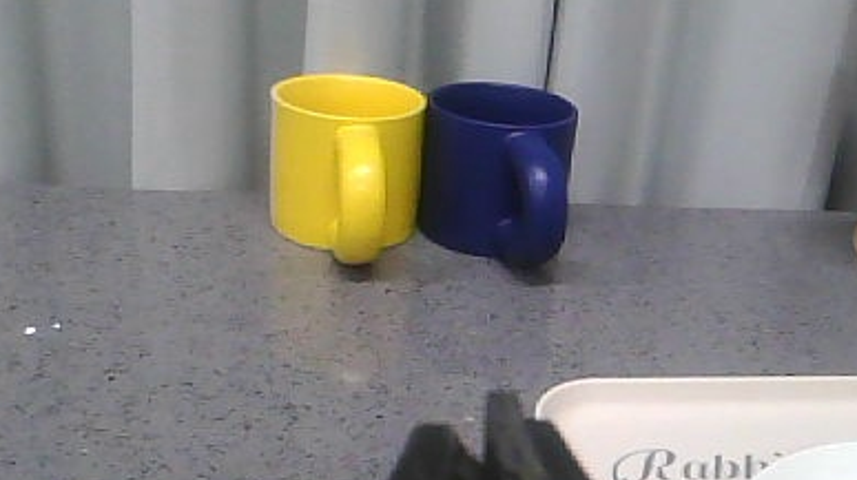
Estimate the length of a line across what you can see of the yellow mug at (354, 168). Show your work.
True size ≈ 8.3 cm
Endpoints: (272, 162), (419, 174)
Size in the image = √((419 − 272)² + (174 − 162)²) = 147 px
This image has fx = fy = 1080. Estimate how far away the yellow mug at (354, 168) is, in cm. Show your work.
Depth = focal length × true size / size in the image = 1080 × 8.3 / 147 = 61.0 cm
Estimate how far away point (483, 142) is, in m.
0.594
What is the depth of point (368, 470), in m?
0.428
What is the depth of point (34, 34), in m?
0.648
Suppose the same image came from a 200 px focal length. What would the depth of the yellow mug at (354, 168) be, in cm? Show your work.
Depth = focal length × true size / size in the image = 200 × 8.3 / 147 = 11.3 cm
